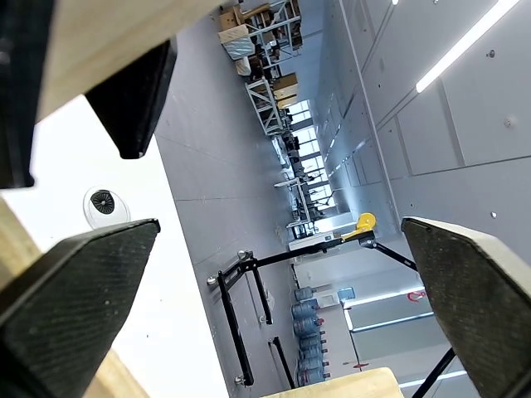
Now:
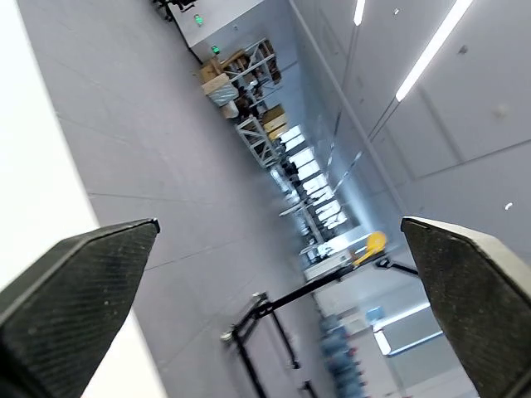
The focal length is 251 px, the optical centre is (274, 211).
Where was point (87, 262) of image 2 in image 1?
on the gripper
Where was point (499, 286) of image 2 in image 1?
on the gripper
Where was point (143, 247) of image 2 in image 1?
on the gripper
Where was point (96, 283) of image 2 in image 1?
on the gripper
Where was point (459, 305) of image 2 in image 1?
on the gripper
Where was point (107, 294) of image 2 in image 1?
on the gripper
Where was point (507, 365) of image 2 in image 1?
on the gripper
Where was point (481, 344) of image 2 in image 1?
on the gripper
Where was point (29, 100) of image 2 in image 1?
out of view
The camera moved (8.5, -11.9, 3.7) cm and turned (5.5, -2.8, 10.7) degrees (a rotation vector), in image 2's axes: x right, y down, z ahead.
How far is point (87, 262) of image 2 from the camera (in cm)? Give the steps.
Same point in image 1: it moves with the camera, so can't triangulate
Estimated depth ≈ 6.2 cm
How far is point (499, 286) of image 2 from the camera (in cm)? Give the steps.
Same point in image 1: it moves with the camera, so can't triangulate
Estimated depth ≈ 5.5 cm
